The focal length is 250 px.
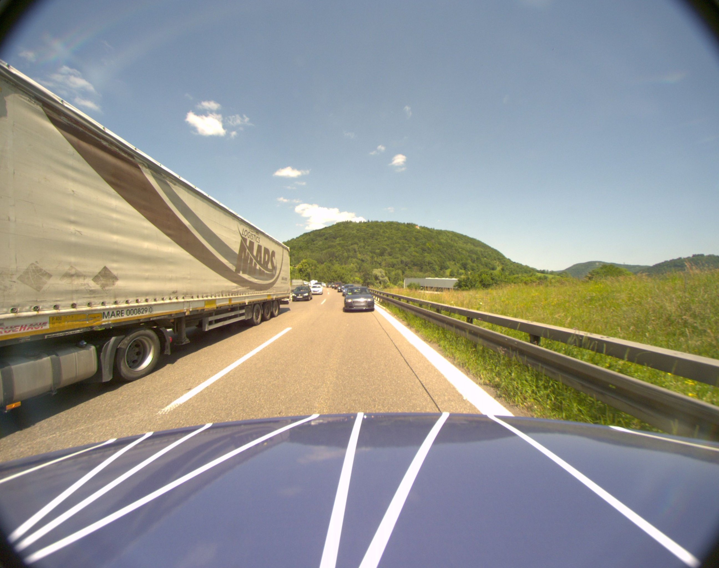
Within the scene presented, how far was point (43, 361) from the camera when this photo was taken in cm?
330

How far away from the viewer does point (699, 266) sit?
27.8ft

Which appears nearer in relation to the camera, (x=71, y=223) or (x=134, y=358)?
(x=71, y=223)

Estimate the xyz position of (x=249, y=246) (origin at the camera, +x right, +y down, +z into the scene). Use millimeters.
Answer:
(-4203, -1532, 9559)

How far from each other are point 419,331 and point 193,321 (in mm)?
6297

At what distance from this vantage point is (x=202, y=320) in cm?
644

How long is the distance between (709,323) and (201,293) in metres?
10.8

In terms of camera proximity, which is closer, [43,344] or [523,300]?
[43,344]

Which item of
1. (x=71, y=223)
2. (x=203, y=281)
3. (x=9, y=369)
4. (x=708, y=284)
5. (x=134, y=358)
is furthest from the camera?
(x=708, y=284)

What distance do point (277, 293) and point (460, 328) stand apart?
30.8 feet

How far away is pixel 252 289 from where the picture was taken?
9.59m

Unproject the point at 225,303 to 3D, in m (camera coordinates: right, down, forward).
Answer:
(-4.02, 0.49, 7.52)

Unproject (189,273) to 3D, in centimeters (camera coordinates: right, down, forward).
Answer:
(-398, -31, 584)

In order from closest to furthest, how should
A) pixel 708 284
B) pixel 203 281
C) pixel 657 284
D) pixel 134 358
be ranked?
pixel 134 358 → pixel 203 281 → pixel 708 284 → pixel 657 284

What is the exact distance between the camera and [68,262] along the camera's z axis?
3345 mm

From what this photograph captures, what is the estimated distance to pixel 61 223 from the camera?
328 cm

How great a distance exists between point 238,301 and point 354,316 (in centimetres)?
593

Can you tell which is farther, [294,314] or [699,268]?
[294,314]

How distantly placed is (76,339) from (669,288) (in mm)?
16937

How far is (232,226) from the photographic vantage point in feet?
26.6

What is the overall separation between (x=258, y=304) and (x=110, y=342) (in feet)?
20.5

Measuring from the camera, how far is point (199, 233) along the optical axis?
248 inches

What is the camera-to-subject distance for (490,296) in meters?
22.2
